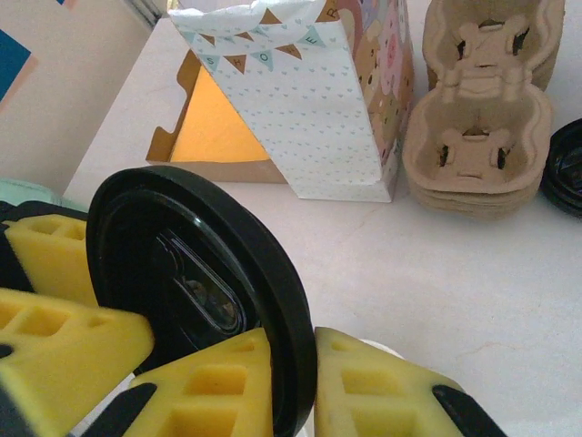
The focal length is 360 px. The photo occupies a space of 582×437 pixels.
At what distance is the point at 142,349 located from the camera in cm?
11.5

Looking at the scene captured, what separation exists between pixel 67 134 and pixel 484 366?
2.545ft

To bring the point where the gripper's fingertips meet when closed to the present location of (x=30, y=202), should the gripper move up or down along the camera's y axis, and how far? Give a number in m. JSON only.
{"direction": "up", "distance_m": 0.040}

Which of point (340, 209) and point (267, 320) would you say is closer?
point (267, 320)

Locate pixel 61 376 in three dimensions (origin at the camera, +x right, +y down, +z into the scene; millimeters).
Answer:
(-62, 43, 96)

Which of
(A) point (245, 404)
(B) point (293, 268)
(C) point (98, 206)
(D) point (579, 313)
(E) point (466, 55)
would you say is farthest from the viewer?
(E) point (466, 55)

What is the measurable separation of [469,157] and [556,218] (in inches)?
3.75

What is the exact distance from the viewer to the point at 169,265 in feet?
0.410

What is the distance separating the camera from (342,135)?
287mm

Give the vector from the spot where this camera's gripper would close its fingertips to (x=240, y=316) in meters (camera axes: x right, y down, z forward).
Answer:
(-0.017, -0.002, 0.023)

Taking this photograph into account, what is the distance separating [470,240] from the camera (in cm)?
34.7

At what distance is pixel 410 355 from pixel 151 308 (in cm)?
27.5

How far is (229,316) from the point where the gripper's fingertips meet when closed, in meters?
0.034

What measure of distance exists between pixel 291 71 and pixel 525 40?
25.0 cm

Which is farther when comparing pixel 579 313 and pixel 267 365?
pixel 579 313

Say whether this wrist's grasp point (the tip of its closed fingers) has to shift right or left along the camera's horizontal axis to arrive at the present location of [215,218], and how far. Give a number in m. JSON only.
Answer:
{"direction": "left", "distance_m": 0.018}

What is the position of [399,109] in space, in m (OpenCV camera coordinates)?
(0.104, -0.102, 0.335)

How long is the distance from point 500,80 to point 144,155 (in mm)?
514

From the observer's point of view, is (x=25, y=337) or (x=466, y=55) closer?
(x=25, y=337)

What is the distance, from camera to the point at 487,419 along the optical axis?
0.055 metres

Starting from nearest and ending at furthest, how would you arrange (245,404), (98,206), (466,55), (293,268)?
(245,404) → (293,268) → (98,206) → (466,55)

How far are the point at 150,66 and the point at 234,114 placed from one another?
0.959 feet

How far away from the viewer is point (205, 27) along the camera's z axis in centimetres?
21.1

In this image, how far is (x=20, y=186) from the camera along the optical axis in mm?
542

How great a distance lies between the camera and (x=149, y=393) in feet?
0.200

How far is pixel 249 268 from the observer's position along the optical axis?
3.09 inches

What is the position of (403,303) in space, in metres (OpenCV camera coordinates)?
(0.112, 0.084, 0.351)
